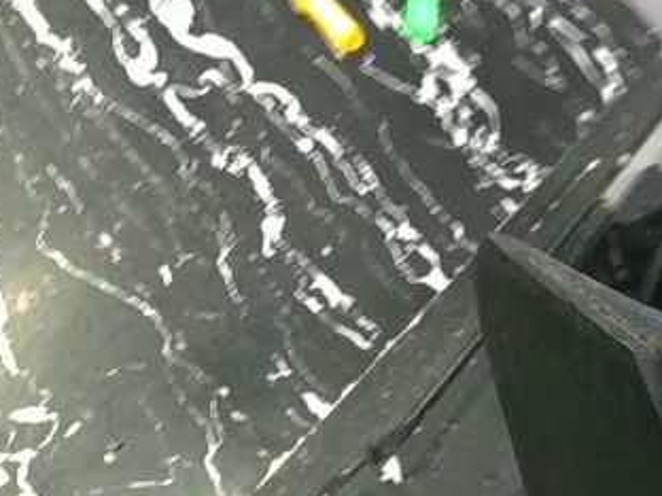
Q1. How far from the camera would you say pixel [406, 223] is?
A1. about 44.5 cm

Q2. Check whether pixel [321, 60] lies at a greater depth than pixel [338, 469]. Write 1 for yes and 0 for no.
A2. 1

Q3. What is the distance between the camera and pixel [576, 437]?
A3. about 11.5 cm

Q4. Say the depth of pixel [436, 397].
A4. about 41.3 cm

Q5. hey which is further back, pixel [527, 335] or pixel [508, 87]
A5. pixel [508, 87]

